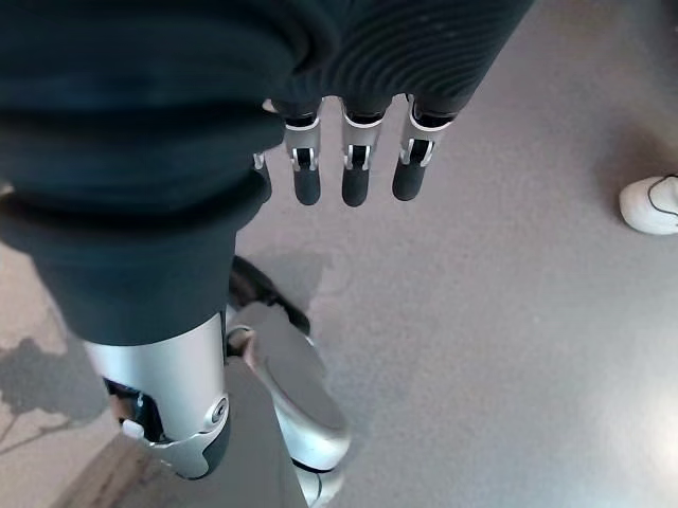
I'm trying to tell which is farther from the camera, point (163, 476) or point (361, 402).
Point (361, 402) is deeper.
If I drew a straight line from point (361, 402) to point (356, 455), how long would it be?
Around 7.9 centimetres, point to point.
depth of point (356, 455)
About 52.4 centimetres.
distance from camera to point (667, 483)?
Roughly 57.0 centimetres.
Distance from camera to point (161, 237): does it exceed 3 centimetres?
yes
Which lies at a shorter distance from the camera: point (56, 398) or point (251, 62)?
Looks like point (251, 62).
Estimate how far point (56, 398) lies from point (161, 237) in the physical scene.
Around 60.6 centimetres, point to point.
